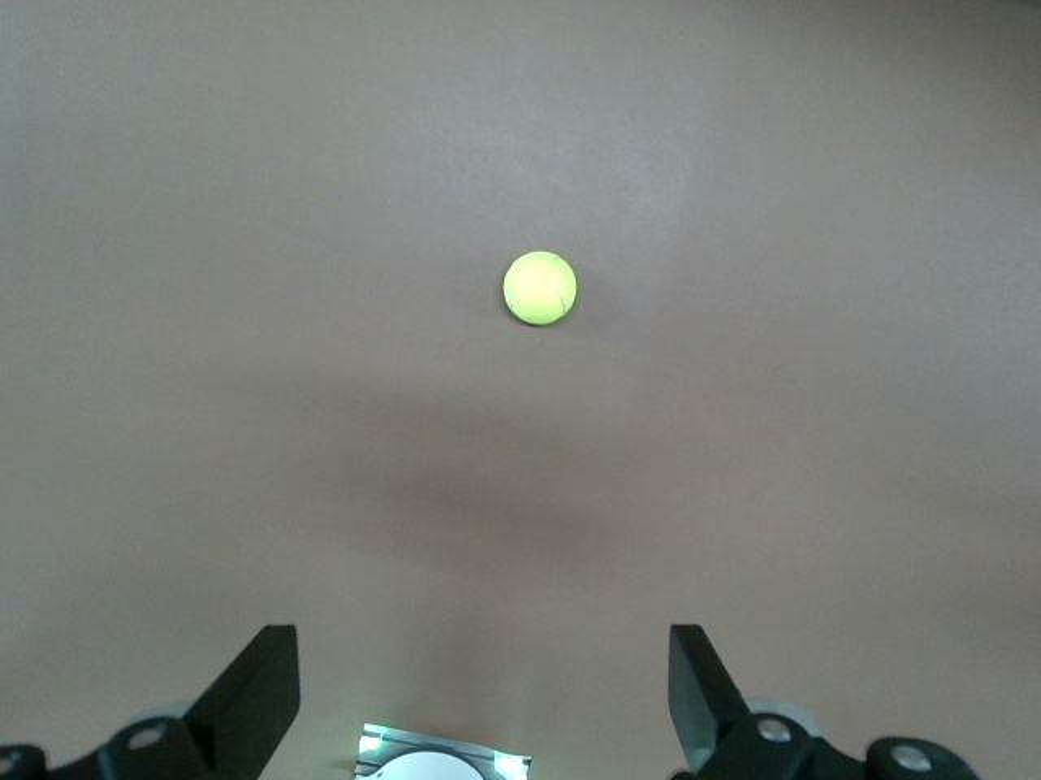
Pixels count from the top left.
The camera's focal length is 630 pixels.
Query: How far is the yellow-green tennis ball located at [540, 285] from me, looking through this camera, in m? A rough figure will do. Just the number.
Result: 0.56
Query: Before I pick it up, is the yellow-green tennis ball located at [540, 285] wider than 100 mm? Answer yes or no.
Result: no
